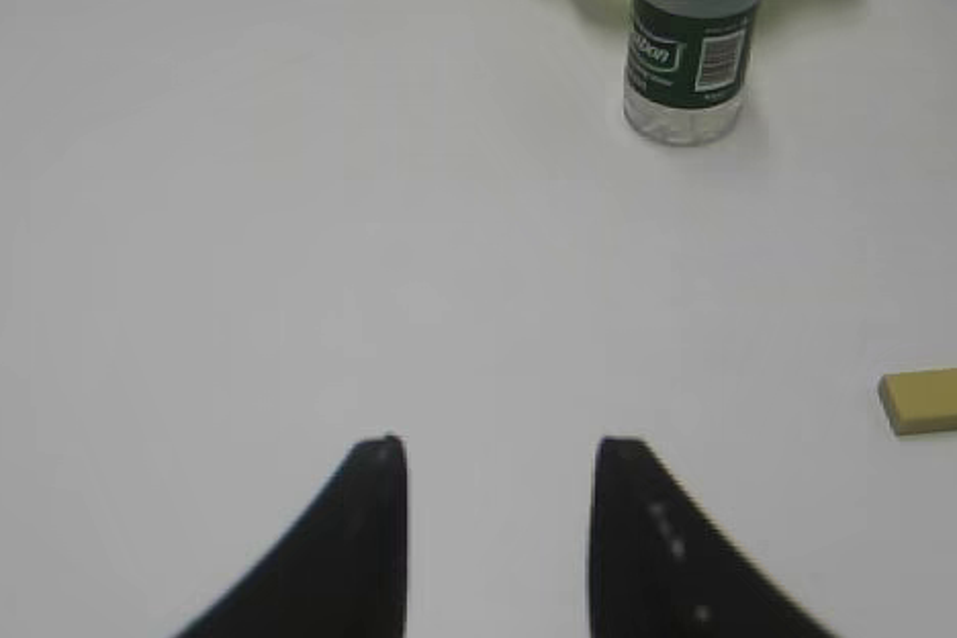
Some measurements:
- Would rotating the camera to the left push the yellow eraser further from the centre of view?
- Yes.
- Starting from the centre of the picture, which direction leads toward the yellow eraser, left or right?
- Right.
